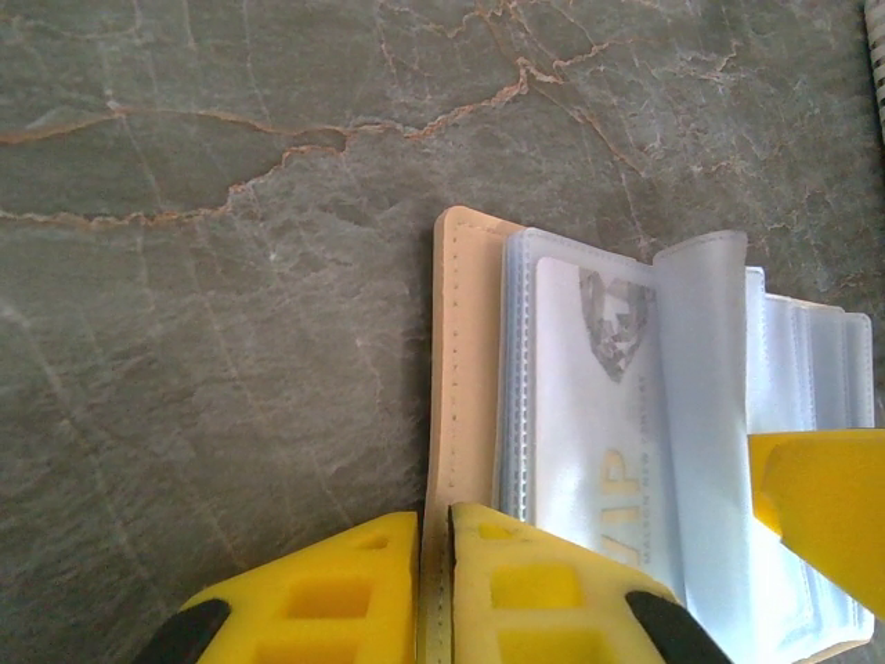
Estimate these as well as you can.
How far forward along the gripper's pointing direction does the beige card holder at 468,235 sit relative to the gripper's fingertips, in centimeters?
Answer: 3.4 centimeters ahead.
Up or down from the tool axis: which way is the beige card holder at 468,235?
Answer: Move the gripper up.
